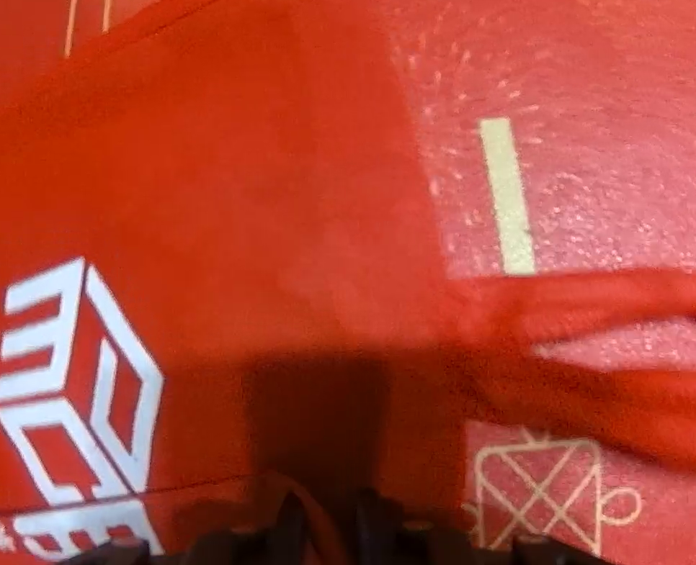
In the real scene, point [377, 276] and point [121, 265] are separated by 77 mm, point to point.
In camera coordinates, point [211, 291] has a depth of 141 mm.
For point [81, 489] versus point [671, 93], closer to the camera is point [671, 93].
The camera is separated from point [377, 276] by 130 mm.
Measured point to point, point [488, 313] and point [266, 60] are 93 mm apart.
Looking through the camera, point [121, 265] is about 149 mm away.
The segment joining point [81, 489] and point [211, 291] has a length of 83 mm.
